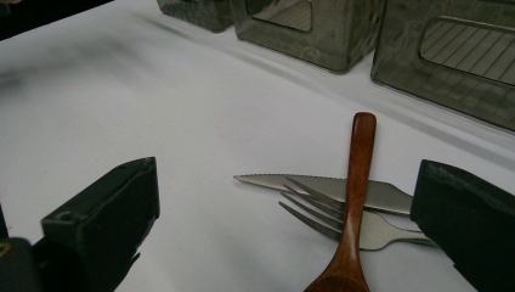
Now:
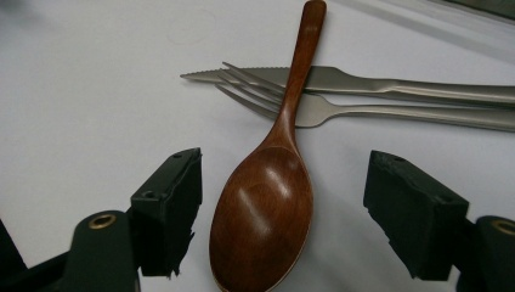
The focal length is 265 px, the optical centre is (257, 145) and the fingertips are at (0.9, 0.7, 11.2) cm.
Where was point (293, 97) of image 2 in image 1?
[356, 219]
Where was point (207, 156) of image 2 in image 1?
[262, 272]
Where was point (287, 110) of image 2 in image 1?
[352, 233]
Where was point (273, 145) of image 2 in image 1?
[339, 274]
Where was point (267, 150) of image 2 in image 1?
[332, 279]
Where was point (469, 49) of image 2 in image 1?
out of view
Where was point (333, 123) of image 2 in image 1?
[395, 248]
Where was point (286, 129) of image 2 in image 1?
[352, 256]
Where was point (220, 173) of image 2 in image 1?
out of view
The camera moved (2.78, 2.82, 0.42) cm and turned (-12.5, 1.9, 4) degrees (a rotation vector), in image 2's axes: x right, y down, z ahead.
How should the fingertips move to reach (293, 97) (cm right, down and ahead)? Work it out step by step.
Same point in image 1: (356, 219)
Lens distortion: small
With the camera's turn undone = (356, 219) rotated by (12.5, -1.9, -4) degrees = (346, 153)
Parallax in y = 153 − 97 = 56 px
Pixels from centre = 153 − 145 = 8 px
Depth = (focal length × move down − pixels from centre × move ahead) / parallax = (265 × 2.82 − 8 × 0.42) / 56 = (747.3 − 3.36) / 56 = 743.94 / 56 = 13.3 cm
Right of the camera = (x − centre x) × depth / focal length = (293 − 257) × 13.3 / 265 = 1.8 cm
Down from the camera = (y − centre y) × depth / focal length = (97 − 145) × 13.3 / 265 = -2.4 cm
Offset = (right, down, depth) − fingertips = (1.8, -2.4, 13.3) − (0.9, 0.7, 11.2) = (0.9, -3.1, 2.1) cm
Between the fingers? no
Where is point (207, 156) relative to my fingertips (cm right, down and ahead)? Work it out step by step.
Same point in image 1: (262, 272)
Lens distortion: small
With the camera's turn undone = (262, 272) rotated by (12.5, -1.9, -4) degrees = (259, 206)
Parallax in x = 259 − 207 = 52 px
Pixels from centre = 259 − 257 = 2 px
Depth = (focal length × move right − pixels from centre × move ahead) / parallax = (265 × 2.78 − 2 × 0.42) / 52 = (736.7 − 0.84) / 52 = 735.86 / 52 = 14.2 cm
Right of the camera = (x − centre x) × depth / focal length = (207 − 257) × 14.2 / 265 = -2.7 cm
Down from the camera = (y − centre y) × depth / focal length = (156 − 145) × 14.2 / 265 = 0.6 cm
Offset = (right, down, depth) − fingertips = (-2.7, 0.6, 14.2) − (0.9, 0.7, 11.2) = (-3.6, -0.1, 3.0) cm
Between the fingers? no
